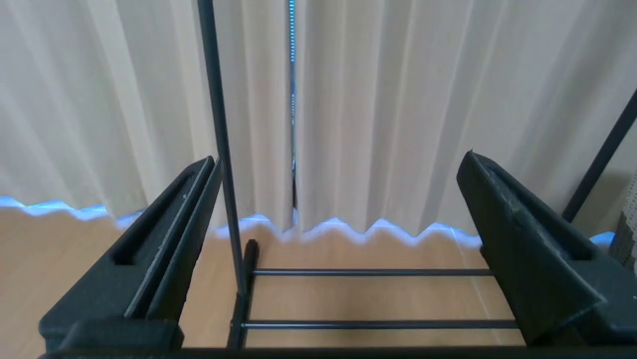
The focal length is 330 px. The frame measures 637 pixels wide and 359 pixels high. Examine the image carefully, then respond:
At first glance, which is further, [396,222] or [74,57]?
[396,222]

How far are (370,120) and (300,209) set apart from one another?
358 mm

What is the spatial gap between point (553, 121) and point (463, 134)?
21.2 cm

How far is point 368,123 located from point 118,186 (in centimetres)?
81.1

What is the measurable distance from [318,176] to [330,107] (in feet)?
0.70

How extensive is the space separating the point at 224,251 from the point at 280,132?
0.42 meters

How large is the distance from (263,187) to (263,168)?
0.248 ft

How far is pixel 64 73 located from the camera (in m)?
0.82

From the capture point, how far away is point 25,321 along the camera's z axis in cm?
81.5

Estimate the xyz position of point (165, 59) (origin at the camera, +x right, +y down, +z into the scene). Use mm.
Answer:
(-366, -286, 798)

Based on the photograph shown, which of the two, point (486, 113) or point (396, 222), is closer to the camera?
point (486, 113)

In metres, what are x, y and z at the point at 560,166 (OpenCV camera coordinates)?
(0.667, -0.027, 0.876)

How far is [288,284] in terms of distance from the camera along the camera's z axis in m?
0.91

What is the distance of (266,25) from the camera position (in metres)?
0.73

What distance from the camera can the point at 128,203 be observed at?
1.09 metres

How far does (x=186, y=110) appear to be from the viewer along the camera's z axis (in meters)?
0.89

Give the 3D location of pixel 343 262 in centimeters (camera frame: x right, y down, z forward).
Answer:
(8.7, 26.0, 98.2)

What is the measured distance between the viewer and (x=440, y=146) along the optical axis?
2.811 ft

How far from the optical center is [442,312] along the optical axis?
2.784 ft

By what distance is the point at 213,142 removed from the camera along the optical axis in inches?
34.81
